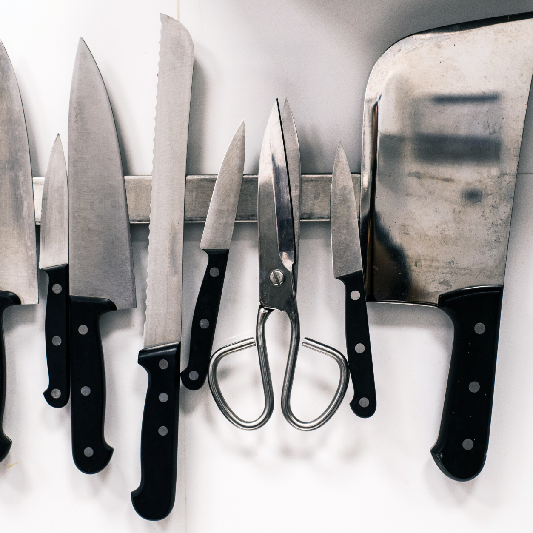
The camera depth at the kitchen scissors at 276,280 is 38 centimeters.
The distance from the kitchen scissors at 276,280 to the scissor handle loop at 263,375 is 7 centimeters.
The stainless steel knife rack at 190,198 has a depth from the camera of 41 centimeters.
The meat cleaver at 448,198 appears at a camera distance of 39 centimeters.
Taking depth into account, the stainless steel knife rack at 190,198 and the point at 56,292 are 13 centimeters apart.
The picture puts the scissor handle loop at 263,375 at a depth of 38 centimeters.
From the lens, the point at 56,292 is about 40 centimeters away.
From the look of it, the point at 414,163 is 39 centimeters from the camera.
